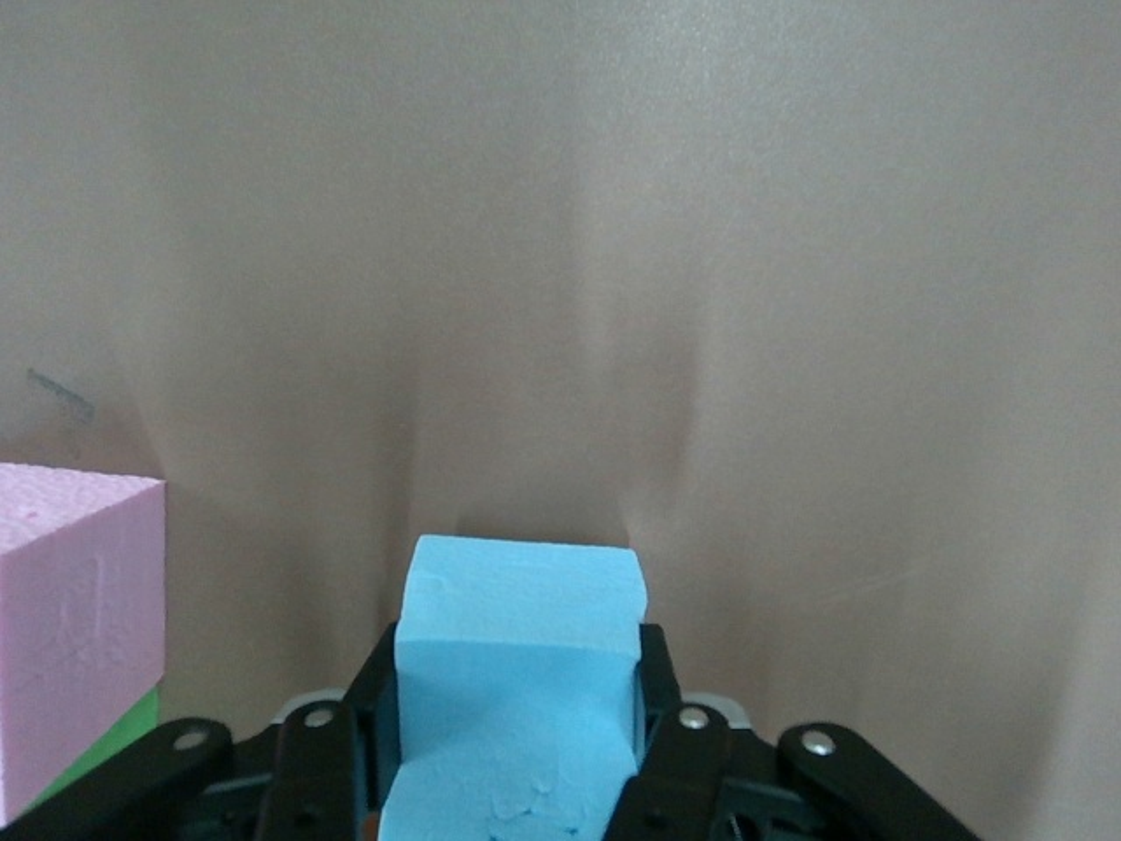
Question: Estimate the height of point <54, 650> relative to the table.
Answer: ~1.7 inches.

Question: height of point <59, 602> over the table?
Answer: ~1.7 inches.

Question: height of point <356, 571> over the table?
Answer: ~0.0 inches.

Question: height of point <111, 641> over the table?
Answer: ~1.0 inches.

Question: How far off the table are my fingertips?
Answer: ~1.4 inches.

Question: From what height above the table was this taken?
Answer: ~7.3 inches.

